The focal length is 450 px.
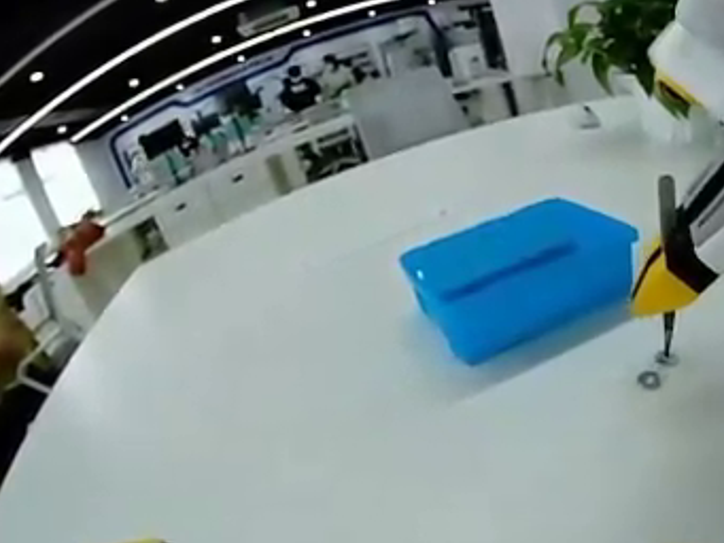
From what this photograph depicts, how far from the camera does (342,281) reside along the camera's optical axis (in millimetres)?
521

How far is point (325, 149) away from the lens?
4581mm

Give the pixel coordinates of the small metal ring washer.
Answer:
[652, 384]

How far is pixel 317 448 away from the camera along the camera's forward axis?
0.291 meters

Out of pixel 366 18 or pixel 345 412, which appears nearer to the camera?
pixel 345 412

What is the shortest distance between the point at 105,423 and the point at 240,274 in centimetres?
31.5

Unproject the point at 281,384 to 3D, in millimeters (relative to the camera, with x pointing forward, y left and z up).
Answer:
(377, 71, -97)

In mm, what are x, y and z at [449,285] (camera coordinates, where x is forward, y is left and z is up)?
(400, -78, -12)

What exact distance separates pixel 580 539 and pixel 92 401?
1.880ft

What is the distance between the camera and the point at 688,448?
178 millimetres

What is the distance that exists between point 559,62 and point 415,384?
640mm

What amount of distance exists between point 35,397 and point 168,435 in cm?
161.7

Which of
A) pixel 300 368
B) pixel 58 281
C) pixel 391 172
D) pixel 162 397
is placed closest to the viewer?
pixel 300 368

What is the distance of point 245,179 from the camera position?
8.632ft

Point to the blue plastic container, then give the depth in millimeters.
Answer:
(521, 272), 390 millimeters

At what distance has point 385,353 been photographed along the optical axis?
1.190ft

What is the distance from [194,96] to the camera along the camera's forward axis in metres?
5.212

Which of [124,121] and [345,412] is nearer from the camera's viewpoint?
[345,412]

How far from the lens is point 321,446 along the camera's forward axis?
29.0cm

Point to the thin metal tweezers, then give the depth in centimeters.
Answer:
[669, 331], 23.4 centimeters
